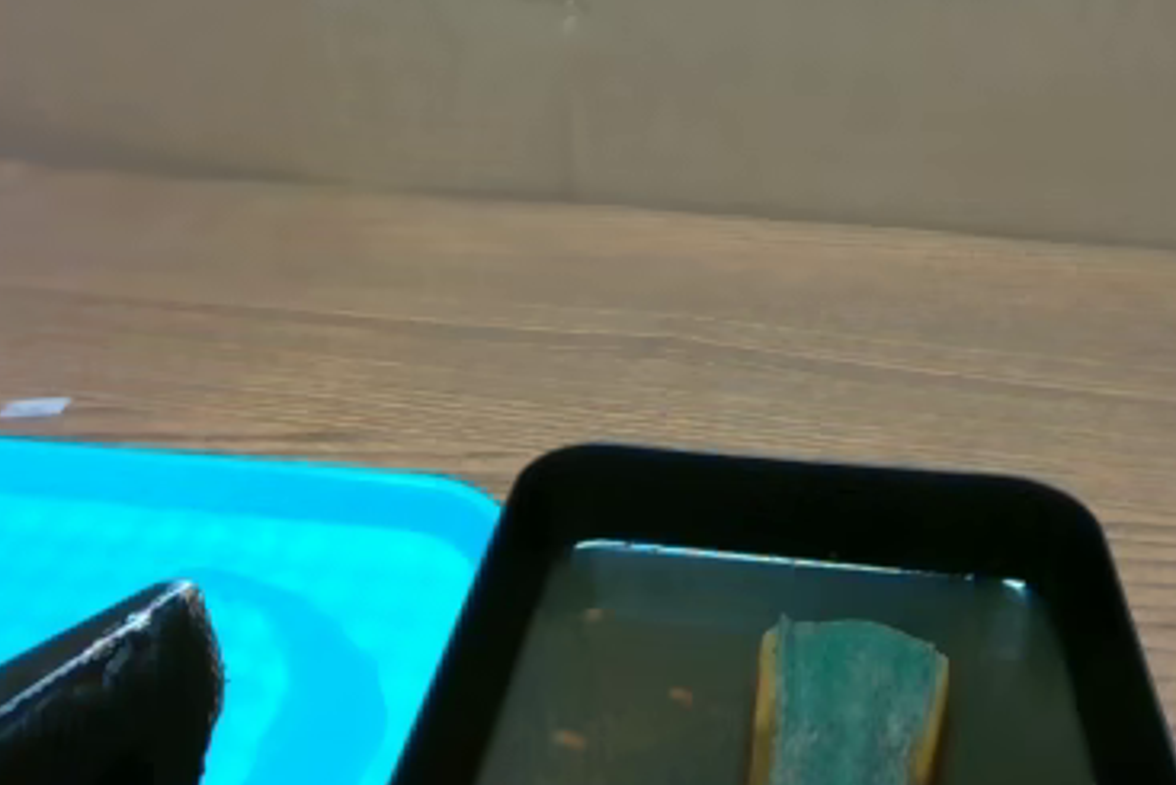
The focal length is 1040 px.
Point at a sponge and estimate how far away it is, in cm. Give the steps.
Location: (850, 693)
Opposite edges: (753, 723), (937, 748)
Apparent size = sqrt((937 - 753)**2 + (748 - 723)**2) = 186 px
Actual size ~ 4.7 cm
Distance = focal length * actual size / apparent size = 1040 * 4.7 / 186 = 26.3 cm
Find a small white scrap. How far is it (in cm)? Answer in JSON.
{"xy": [30, 408], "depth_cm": 44.1}
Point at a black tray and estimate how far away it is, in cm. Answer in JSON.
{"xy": [658, 546], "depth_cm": 36.3}
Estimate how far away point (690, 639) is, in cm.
32.8
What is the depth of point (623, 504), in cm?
35.7
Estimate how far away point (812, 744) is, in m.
0.259
